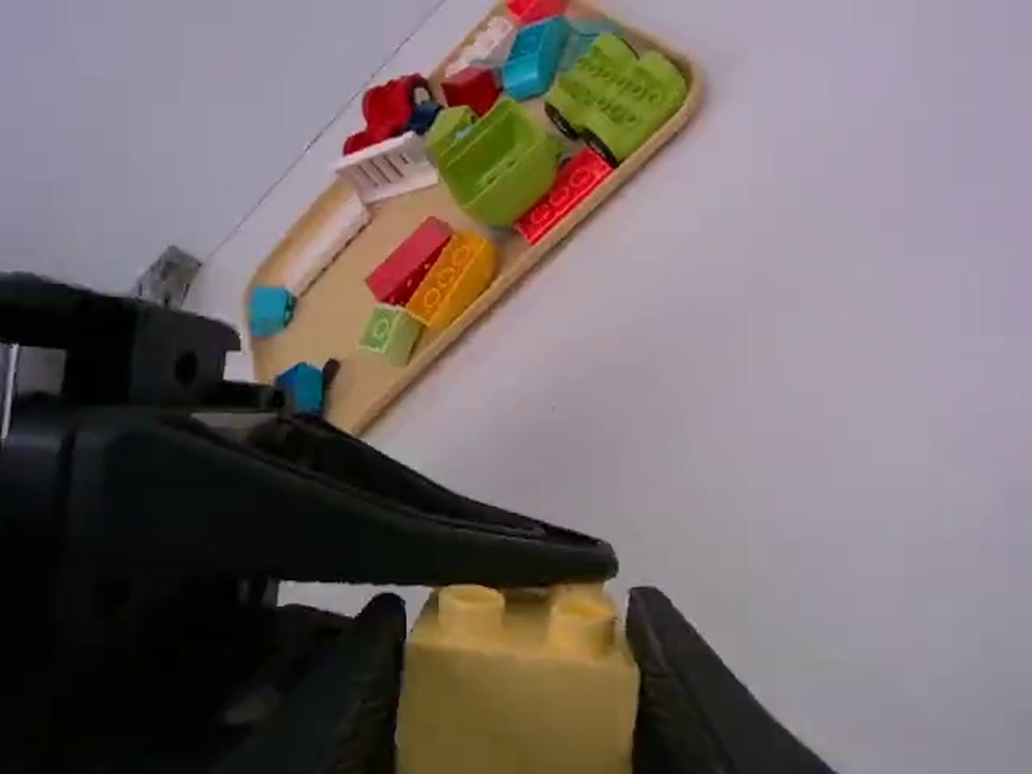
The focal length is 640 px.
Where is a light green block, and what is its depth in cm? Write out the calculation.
Position in the image: (392, 331)
Edge pixels: (382, 354), (402, 309)
Span in the image = sqrt((402 - 382)^2 + (354 - 309)^2) = 49 px
Actual span ≈ 3.2 cm
Depth = focal length * actual span / span in the image = 640 * 3.2 / 49 = 41.8 cm
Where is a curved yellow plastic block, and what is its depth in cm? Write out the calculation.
Position in the image: (460, 274)
Edge pixels: (427, 324), (484, 238)
Span in the image = sqrt((484 - 427)^2 + (324 - 238)^2) = 103 px
Actual span ≈ 6.4 cm
Depth = focal length * actual span / span in the image = 640 * 6.4 / 103 = 39.8 cm
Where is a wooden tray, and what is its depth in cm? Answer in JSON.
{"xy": [331, 315], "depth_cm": 50.2}
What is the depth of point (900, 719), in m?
0.203
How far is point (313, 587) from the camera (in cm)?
39.1
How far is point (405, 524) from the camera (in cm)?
9.4
